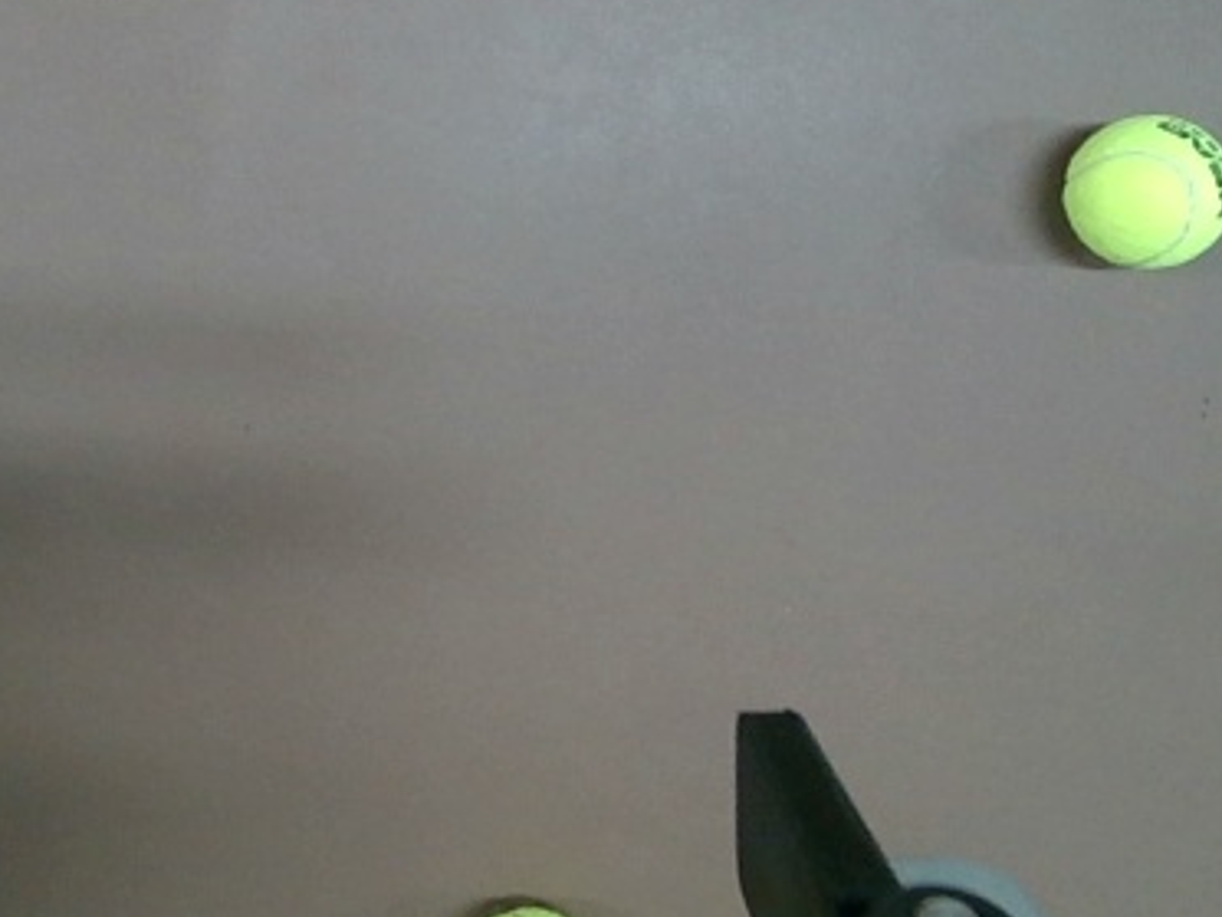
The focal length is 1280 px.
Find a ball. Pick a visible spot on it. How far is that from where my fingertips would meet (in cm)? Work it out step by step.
Where the fingertips would meet: pixel (364, 734), depth ≈ 16.4 cm
Ball: pixel (1151, 182), depth ≈ 52.6 cm
Forward = object depth - fingertip depth = 52.6 - 16.4 = 36.2 cm
Right of the fingertips ≈ 30.3 cm
Down from the fingertips ≈ -9.7 cm
Straight-line distance = √(forward² + right² + down²) = √(36.2² + 30.3² + (-9.7)²) = 48.2 cm
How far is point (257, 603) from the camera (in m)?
0.594
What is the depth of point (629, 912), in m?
0.609
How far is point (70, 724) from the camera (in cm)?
60.0
